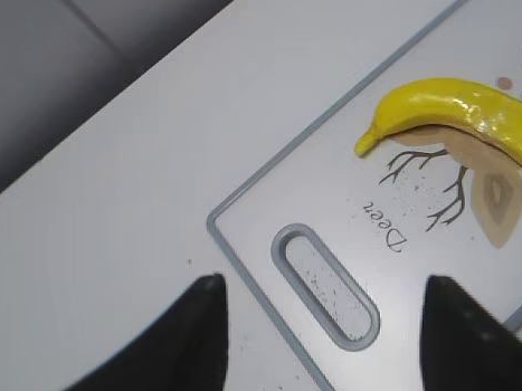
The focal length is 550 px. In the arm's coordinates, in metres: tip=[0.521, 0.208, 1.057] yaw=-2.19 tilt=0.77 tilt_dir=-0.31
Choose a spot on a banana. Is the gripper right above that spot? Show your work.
Banana: at (473, 108)
Going straight down, the gripper lands at: (434, 364)
Gap right in the image ≈ 0.042 m
Gap up in the image ≈ 0.175 m
Image right, in the arm's axes = (cos(yaw), sin(yaw)) = (cos(-2.19), sin(-2.19)) = (-0.580, -0.814)
Image up, in the arm's axes = (-sin(yaw), cos(yaw)) = (0.814, -0.580)
Move = gap right * image right + gap up * image up = 0.042 * (-0.580, -0.814) + 0.175 * (0.814, -0.580) = (0.118, -0.136) m
New position = tip + move = (0.521, 0.208) + (0.118, -0.136) = (0.639, 0.072) m
Distance to move = sqrt(0.118^2 + (-0.136)^2) = 0.180 m
Lined up (within 0.02 m)? 0.180 >= 0.02, so no
